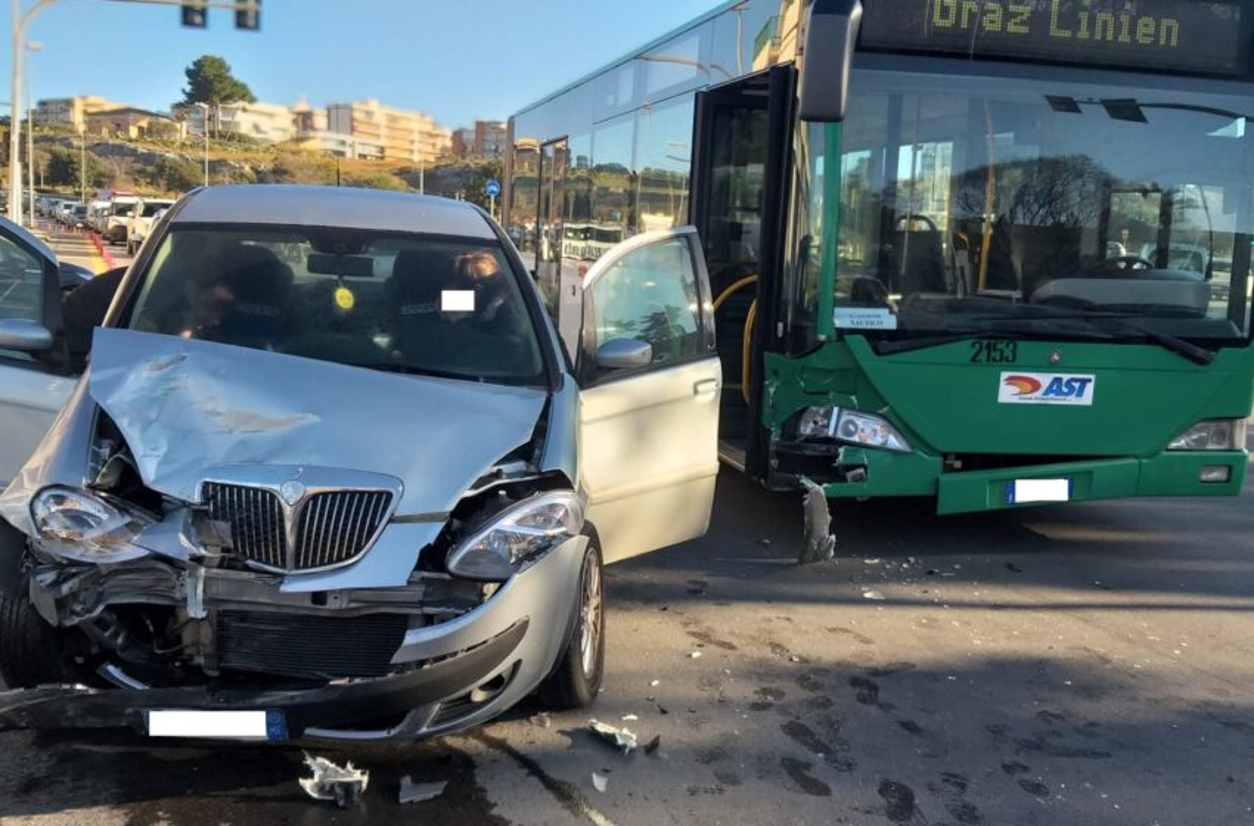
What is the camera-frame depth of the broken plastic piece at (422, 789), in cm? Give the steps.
Opposite edges: (399, 784), (444, 791)
Real size parallel to the image plane ≈ 14.8 cm
Size in pixels = √((444 - 399)² + (791 - 784)²) = 46 px
Focal length ≈ 1110 px
Distance from the camera = focal length × real size / size in pixels = 1110 × 14.8 / 46 = 357.1 cm
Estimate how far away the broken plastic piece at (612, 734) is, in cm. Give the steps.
Opposite edges: (589, 720), (637, 747)
Real size parallel to the image plane ≈ 20.1 cm
Size in pixels = √((637 - 589)² + (747 - 720)²) = 55 px
Distance from the camera = focal length × real size / size in pixels = 1110 × 20.1 / 55 = 405.7 cm
